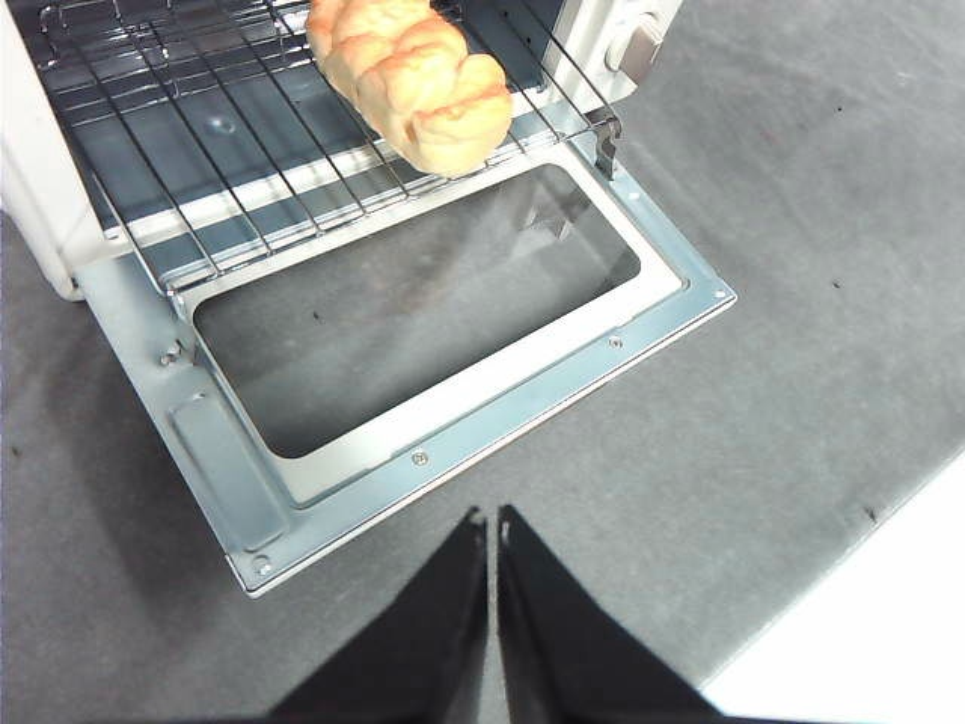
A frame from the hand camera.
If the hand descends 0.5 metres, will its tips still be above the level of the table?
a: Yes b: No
b: No
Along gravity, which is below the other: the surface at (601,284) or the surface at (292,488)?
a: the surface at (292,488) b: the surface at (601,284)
b: the surface at (601,284)
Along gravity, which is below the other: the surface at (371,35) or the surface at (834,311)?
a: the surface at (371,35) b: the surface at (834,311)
b: the surface at (834,311)
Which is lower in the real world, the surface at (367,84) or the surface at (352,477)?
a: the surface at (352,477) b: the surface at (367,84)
a: the surface at (352,477)
